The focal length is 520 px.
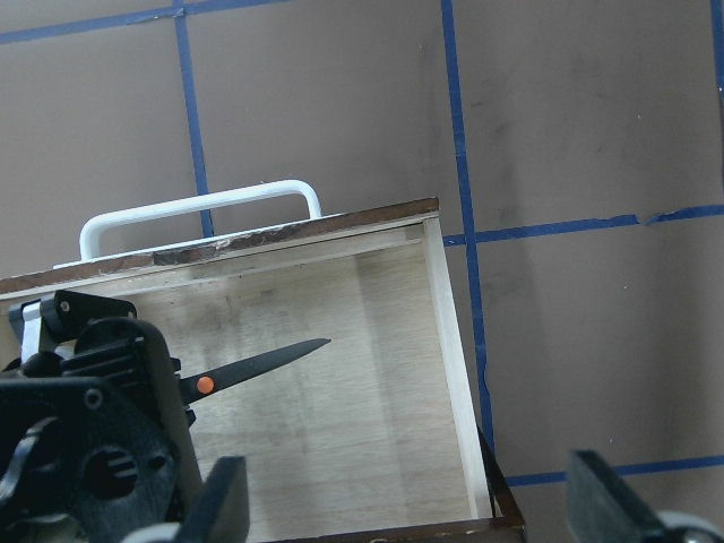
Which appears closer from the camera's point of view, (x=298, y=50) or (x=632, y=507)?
(x=632, y=507)

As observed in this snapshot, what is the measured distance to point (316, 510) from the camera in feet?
1.25

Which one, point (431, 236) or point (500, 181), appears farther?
point (500, 181)

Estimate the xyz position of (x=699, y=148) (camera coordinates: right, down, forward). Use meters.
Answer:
(0.301, -0.109, 0.474)

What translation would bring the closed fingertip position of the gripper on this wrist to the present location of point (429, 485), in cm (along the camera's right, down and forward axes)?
(3.3, 9.6, 21.5)

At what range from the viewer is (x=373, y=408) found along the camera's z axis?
0.38 metres

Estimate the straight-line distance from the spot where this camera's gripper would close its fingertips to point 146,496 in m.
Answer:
0.08

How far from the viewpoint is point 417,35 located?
1.551 ft

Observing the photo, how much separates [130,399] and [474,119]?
39.6 centimetres

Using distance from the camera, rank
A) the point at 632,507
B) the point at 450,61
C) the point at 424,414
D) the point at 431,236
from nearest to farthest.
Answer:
the point at 632,507
the point at 431,236
the point at 424,414
the point at 450,61

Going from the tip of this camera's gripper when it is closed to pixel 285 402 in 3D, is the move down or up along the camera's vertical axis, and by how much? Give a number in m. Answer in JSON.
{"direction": "down", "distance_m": 0.038}

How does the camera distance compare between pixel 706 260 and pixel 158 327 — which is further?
pixel 706 260

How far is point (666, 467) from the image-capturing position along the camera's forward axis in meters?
0.50

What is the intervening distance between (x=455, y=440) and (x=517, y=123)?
28.5cm

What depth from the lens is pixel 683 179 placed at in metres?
0.48

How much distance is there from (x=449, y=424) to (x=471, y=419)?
36 mm

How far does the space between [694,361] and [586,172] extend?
20.6cm

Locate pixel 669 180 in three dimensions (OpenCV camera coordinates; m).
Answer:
(0.275, -0.081, 0.478)

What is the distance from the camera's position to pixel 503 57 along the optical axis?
47.2 cm

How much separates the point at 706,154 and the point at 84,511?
53.6cm

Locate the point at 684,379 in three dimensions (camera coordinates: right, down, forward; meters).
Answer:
(0.299, 0.105, 0.493)

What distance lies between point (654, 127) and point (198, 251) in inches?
16.18

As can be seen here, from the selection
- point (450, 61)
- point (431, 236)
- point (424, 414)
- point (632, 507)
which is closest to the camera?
point (632, 507)

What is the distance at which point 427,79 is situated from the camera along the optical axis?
476 millimetres

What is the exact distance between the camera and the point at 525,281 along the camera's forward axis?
1.608 feet

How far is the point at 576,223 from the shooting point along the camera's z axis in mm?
484

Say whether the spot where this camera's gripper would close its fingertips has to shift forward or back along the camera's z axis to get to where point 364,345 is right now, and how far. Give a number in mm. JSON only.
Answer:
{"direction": "forward", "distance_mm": 221}
